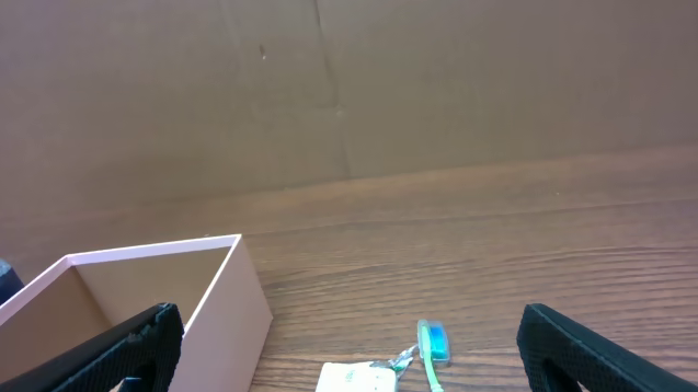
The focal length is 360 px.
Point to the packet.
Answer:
[354, 379]

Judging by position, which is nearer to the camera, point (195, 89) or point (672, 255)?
point (672, 255)

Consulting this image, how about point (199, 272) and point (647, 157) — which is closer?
point (199, 272)

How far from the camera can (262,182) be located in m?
0.669

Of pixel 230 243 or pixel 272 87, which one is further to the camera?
pixel 272 87

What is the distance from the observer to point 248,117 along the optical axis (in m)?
0.612

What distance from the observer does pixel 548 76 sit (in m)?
0.530

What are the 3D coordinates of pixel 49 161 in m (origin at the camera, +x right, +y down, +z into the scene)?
(-0.600, -0.069, 0.699)

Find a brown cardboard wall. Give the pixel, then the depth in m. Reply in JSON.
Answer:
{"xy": [349, 98], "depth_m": 0.579}

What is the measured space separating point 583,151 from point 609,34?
174 mm

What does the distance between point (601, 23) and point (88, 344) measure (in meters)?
0.641

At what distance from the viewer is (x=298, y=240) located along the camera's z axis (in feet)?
1.612

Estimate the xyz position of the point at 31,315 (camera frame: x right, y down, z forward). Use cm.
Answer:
(-27.1, 10.2, 29.8)

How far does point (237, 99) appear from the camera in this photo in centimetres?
59.9

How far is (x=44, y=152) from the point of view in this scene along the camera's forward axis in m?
0.691

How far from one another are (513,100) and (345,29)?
28.0cm

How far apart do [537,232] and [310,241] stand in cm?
28.0

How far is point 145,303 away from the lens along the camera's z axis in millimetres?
364

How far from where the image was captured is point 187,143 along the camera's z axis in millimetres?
648
